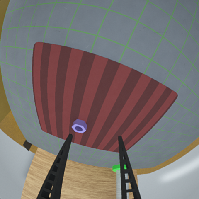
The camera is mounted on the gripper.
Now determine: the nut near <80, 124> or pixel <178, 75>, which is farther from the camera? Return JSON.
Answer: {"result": "nut near <80, 124>"}
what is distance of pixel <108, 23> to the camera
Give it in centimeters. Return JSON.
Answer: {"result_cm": 8}
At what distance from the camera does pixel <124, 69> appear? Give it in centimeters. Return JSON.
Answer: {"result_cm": 11}
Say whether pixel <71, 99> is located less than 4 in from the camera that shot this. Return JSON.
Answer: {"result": false}
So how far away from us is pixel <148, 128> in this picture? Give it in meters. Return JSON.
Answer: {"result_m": 0.17}
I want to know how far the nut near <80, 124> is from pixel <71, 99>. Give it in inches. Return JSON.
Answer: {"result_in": 2}
